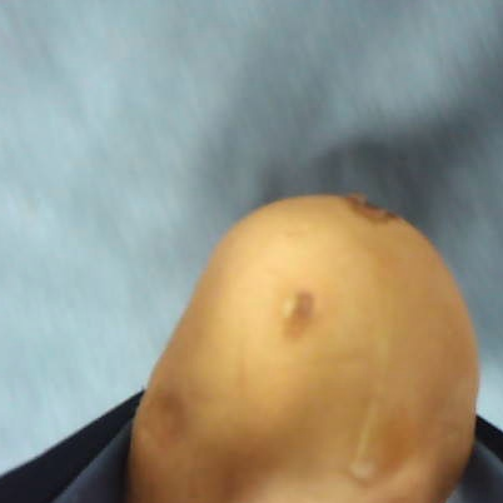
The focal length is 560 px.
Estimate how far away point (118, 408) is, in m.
0.116
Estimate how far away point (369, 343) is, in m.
0.080
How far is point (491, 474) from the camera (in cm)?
9.9
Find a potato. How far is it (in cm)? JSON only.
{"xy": [305, 416], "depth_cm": 7.7}
